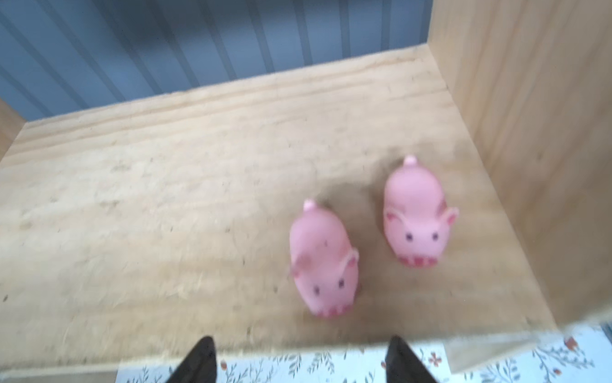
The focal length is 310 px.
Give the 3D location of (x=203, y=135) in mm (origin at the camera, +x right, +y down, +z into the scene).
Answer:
(-79, -40, 232)

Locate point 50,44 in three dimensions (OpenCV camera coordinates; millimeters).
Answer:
(-320, -173, 370)

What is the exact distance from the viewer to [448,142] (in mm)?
191

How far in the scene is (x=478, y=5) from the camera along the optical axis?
6.18 inches

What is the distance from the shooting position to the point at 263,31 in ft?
1.300

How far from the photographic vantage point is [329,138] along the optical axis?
0.685 feet

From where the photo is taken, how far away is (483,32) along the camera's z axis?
0.516ft

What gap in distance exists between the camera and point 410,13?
0.406 meters

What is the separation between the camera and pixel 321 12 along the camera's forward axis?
388 millimetres

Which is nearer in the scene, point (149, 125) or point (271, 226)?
point (271, 226)

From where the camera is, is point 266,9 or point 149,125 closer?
point 149,125

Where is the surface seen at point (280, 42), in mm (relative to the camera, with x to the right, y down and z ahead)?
(-36, -192, 412)

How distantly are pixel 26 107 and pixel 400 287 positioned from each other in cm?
55.8

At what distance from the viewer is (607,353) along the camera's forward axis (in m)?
0.300

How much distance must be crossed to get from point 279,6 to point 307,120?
0.756 feet

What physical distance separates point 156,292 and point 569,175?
19.9 cm

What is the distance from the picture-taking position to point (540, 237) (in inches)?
5.37

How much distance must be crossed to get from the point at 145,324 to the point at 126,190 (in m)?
0.095

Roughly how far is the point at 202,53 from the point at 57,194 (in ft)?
0.847

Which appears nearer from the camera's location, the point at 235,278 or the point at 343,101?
the point at 235,278

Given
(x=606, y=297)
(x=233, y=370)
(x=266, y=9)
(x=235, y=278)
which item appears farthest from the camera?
(x=266, y=9)

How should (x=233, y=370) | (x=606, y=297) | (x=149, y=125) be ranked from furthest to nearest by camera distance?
(x=233, y=370)
(x=149, y=125)
(x=606, y=297)

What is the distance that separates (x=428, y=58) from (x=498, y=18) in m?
0.093
